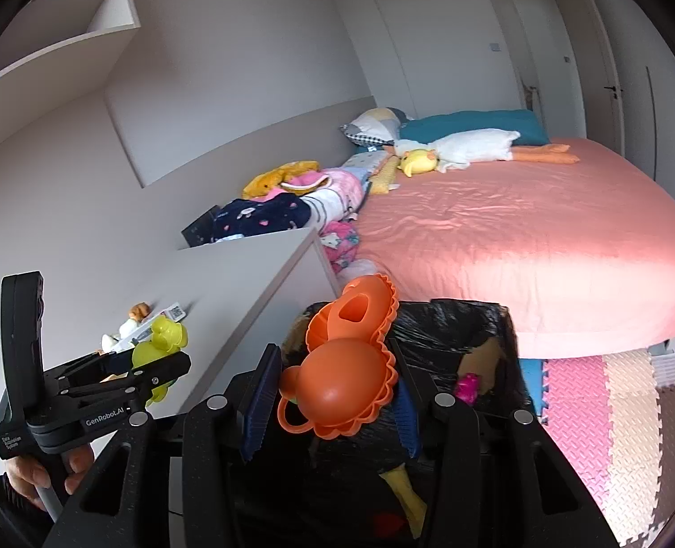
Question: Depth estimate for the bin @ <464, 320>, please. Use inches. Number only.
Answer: 13.3

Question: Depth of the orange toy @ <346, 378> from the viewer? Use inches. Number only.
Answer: 3.6

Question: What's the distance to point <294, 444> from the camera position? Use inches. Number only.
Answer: 15.1

